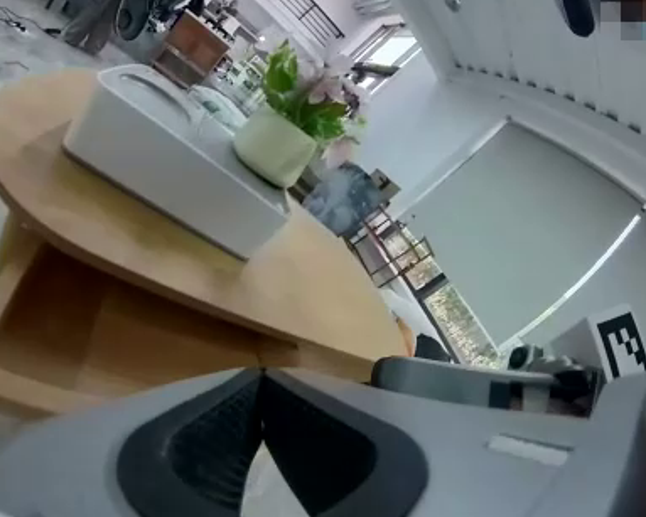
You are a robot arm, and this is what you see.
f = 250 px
- the potted plant at [289, 122] depth from viewpoint: 29.1 cm
- the open drawer at [78, 341] camera distance: 16.6 cm
- the surface at [206, 135] camera depth: 26.1 cm
- depth reading for the surface at [392, 58]: 489.1 cm
- camera range to the surface at [296, 298]: 37.2 cm
